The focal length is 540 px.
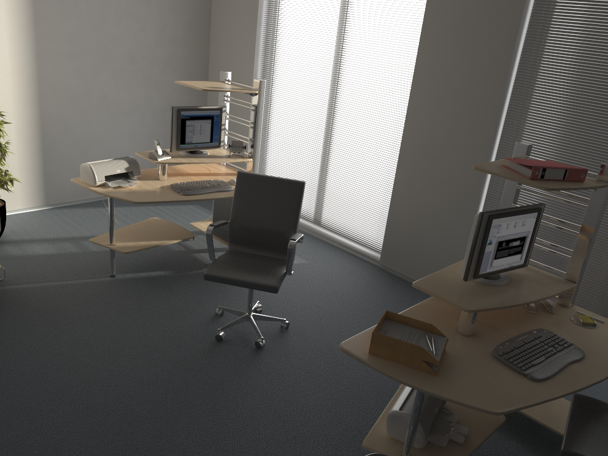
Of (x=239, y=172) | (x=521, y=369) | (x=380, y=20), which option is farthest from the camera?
(x=380, y=20)

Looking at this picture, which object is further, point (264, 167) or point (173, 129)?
point (264, 167)

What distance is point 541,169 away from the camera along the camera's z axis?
2.70m

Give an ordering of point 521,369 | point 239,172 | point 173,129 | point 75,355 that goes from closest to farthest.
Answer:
point 521,369 → point 75,355 → point 239,172 → point 173,129

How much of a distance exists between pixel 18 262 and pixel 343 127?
3.14 meters

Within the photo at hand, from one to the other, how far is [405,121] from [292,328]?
2.01m

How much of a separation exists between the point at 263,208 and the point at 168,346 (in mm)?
1118

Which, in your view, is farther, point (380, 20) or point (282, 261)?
point (380, 20)

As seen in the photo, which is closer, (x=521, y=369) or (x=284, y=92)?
(x=521, y=369)

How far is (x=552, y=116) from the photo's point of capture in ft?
12.7

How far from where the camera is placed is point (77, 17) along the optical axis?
16.9ft

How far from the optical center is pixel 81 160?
222 inches

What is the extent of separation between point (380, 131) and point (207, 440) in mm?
3236

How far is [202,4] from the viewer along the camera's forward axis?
604cm

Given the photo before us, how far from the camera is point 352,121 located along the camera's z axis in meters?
5.27

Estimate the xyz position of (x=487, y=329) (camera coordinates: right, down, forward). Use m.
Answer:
(0.93, 0.52, 2.77)

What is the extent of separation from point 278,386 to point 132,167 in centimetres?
215

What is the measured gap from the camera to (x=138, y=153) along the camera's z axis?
4.55 meters

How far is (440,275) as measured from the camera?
2936 mm

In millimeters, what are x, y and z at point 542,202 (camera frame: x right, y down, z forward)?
(1760, -190, 4026)

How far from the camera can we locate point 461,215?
443 centimetres

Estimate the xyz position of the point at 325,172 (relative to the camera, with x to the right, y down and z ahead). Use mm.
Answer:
(216, -556, 5480)

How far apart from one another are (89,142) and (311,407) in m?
3.88
